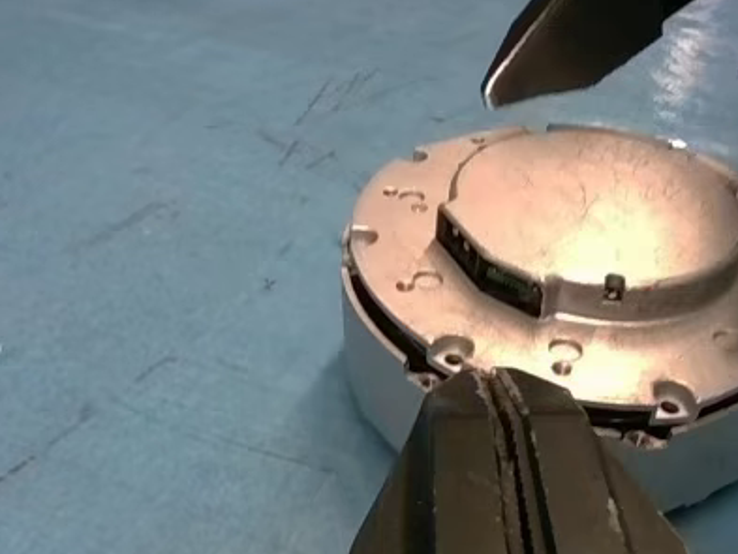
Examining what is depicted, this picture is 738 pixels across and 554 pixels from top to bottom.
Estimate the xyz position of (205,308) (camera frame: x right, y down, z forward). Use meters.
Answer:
(-0.039, 0.008, 0.183)

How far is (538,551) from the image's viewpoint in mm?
63

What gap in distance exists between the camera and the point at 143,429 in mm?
153

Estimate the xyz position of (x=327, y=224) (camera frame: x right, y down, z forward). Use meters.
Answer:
(-0.011, -0.014, 0.213)

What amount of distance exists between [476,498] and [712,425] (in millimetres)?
63

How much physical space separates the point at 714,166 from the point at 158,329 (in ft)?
0.423

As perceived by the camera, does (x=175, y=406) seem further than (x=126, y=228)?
No

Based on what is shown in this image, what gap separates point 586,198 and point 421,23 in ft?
0.777

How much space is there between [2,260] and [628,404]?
166 millimetres

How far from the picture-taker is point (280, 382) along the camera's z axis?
0.533 feet

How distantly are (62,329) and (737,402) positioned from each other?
147mm

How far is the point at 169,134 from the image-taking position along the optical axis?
25.9cm

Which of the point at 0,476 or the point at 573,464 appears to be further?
the point at 0,476

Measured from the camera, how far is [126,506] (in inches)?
5.45

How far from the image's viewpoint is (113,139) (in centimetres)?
25.6

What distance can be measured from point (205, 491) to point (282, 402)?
0.084 feet

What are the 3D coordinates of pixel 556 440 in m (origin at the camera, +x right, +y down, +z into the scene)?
(0.019, 0.017, 0.073)

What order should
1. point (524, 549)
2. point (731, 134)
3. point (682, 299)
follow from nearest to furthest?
1. point (524, 549)
2. point (682, 299)
3. point (731, 134)

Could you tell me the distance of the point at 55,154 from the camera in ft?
0.814

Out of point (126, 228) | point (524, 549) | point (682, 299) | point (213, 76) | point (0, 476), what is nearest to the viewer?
point (524, 549)

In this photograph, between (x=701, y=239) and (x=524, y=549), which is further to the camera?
(x=701, y=239)

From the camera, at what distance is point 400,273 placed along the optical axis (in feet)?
0.440

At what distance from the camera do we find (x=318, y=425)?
0.501ft
